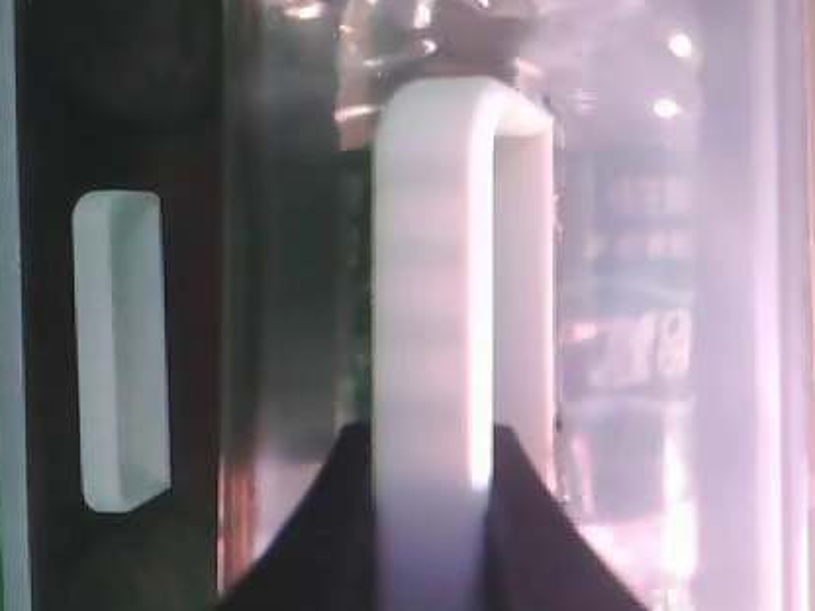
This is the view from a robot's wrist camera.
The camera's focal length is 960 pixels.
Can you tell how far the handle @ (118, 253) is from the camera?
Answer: 29.3 cm
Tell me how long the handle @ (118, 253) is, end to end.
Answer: 9.6 cm
